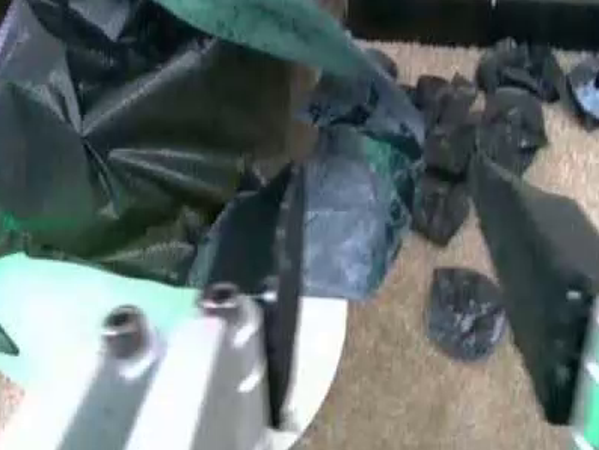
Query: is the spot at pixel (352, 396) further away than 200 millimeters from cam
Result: yes
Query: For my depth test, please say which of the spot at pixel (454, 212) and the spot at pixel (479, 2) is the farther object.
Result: spot at pixel (479, 2)
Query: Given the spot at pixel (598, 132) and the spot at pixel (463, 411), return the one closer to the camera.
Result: spot at pixel (463, 411)
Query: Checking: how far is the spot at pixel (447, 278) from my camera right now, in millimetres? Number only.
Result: 395
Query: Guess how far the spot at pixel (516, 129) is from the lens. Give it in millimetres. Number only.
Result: 448
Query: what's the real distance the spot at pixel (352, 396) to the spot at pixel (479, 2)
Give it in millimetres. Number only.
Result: 335
